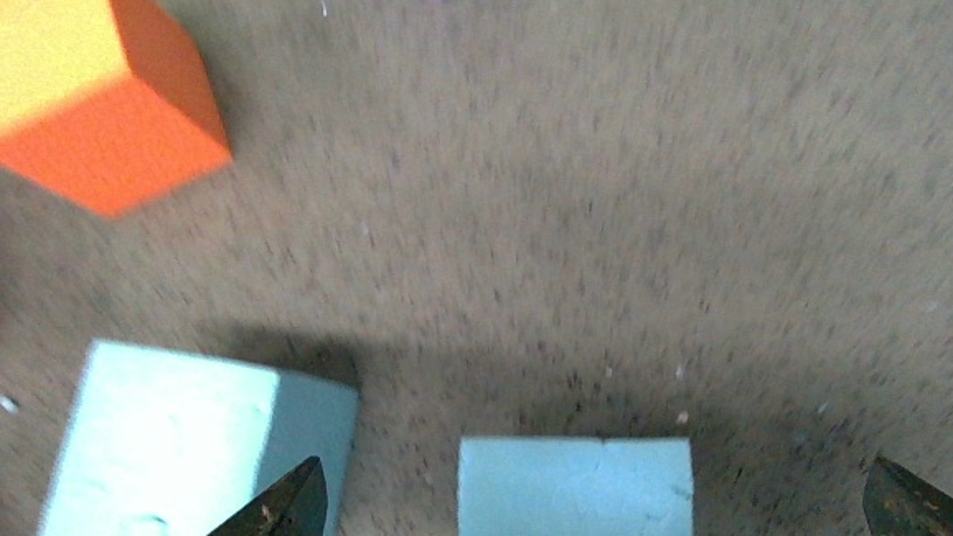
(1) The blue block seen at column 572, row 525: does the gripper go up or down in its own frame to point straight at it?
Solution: Down
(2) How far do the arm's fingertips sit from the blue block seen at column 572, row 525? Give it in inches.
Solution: About 2.2 in
